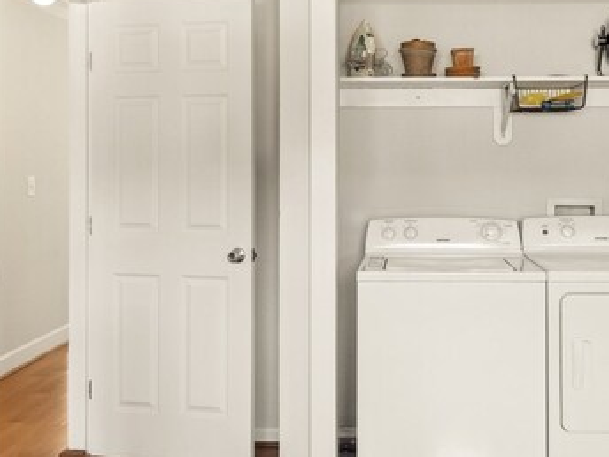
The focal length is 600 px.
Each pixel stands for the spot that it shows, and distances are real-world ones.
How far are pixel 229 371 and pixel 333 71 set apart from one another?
1377 millimetres

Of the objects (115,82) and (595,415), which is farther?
(115,82)

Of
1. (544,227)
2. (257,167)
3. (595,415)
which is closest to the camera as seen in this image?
(595,415)

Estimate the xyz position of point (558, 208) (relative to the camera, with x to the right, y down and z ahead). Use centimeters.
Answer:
(114, -9, 254)

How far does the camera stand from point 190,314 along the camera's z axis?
2732mm

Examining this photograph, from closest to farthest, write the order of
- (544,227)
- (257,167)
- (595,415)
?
(595,415) → (544,227) → (257,167)

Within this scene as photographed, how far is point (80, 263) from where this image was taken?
286cm

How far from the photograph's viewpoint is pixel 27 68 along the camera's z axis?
13.7ft

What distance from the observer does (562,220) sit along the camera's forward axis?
7.86 feet

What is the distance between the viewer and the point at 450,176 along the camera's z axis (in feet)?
8.66

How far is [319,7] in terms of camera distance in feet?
6.83

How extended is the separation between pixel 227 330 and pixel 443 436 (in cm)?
106

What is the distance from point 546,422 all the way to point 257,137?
1.72m

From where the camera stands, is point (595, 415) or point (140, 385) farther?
point (140, 385)

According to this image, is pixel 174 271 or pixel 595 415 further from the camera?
pixel 174 271

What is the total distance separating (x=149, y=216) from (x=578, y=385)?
187cm

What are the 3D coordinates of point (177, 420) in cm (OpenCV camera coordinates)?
(-53, 83, 277)

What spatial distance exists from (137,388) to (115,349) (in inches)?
7.7

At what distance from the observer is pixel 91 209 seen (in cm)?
282

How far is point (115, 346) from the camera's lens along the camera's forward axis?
2835 mm

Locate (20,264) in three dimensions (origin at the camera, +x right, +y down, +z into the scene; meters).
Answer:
(-1.81, 0.22, 4.21)

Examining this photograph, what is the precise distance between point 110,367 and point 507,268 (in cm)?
180

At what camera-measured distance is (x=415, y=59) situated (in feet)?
7.90
